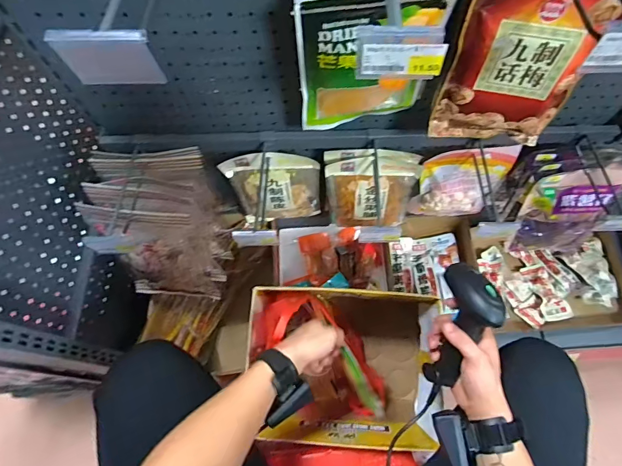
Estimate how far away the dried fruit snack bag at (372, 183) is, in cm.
75.3
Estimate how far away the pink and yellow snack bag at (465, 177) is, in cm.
78.0
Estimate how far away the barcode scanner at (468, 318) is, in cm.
49.6
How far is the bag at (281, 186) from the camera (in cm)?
75.5
